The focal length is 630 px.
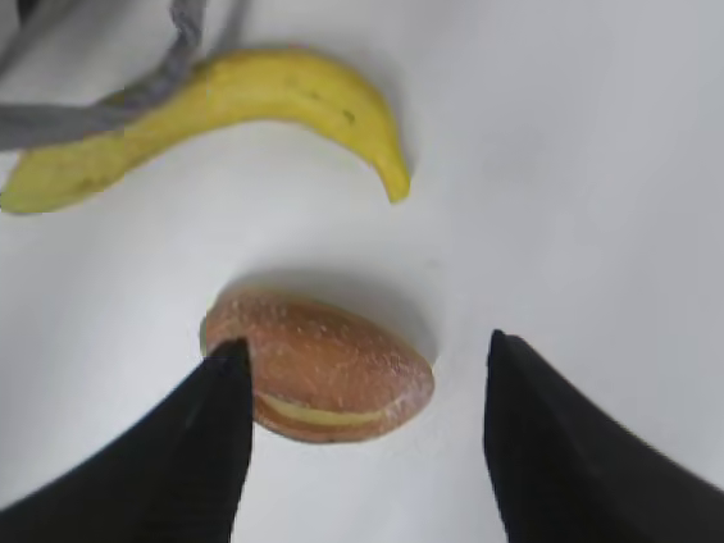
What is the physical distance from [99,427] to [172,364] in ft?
0.160

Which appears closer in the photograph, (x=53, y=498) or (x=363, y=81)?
(x=53, y=498)

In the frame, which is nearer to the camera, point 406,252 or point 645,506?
point 645,506

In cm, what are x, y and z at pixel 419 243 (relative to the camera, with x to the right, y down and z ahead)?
(3.1, -1.5, 33.9)

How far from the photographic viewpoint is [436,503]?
35.7 centimetres

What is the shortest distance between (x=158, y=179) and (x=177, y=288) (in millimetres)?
57

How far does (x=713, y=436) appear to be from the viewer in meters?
0.367

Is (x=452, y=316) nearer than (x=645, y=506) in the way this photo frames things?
No

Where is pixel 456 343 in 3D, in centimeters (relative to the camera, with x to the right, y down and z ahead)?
(5.2, 4.0, 34.7)

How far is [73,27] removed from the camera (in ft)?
1.023

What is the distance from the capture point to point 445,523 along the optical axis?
0.359 m

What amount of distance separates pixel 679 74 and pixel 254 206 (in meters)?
0.242

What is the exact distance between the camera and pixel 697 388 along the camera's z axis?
0.363 metres

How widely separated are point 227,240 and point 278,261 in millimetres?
29

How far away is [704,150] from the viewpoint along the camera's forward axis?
1.138ft

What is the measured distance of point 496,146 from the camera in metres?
0.336

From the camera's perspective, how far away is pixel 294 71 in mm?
294

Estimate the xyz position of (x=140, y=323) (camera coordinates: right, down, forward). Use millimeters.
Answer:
(-115, 27, 330)

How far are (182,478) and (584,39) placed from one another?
0.328m

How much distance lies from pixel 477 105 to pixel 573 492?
0.283 meters

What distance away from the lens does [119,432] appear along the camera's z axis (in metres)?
0.335
